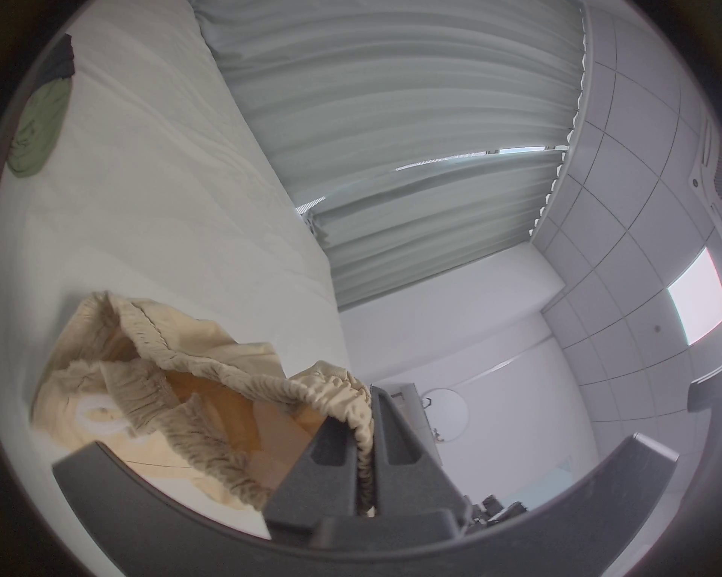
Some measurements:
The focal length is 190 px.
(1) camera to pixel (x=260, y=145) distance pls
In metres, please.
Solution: approximately 0.830 metres
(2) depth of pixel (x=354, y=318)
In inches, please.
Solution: approximately 87.4 inches
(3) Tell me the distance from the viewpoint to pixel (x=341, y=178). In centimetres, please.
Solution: approximately 110.6 centimetres
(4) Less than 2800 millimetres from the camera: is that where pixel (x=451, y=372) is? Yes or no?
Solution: yes
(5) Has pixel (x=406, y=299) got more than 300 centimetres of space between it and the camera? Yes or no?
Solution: no
